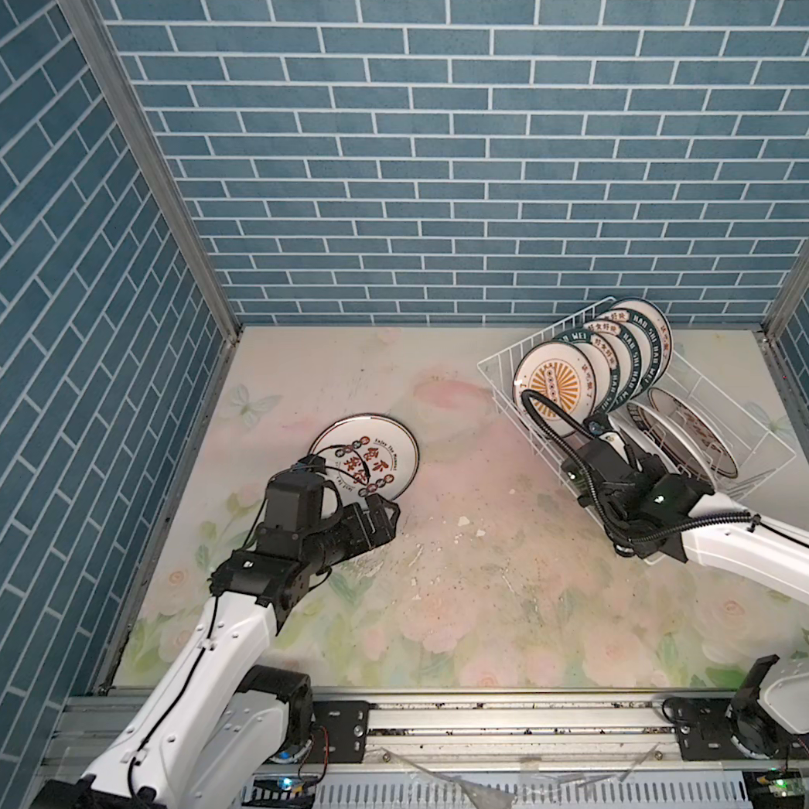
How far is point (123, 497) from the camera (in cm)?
90.0
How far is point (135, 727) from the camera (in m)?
0.445
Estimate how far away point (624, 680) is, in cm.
79.8
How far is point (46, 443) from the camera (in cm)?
73.4
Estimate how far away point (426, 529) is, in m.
0.944
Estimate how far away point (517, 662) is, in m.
0.812
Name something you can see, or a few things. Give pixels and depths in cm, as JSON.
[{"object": "red rim small plate", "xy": [663, 327], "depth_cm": 102.9}, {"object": "aluminium base rail", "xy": [333, 728], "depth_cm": 74.8}]
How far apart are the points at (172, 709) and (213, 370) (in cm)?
86.9
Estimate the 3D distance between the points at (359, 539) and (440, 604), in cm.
20.8
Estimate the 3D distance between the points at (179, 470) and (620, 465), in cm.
83.4
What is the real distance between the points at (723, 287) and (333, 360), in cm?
83.0
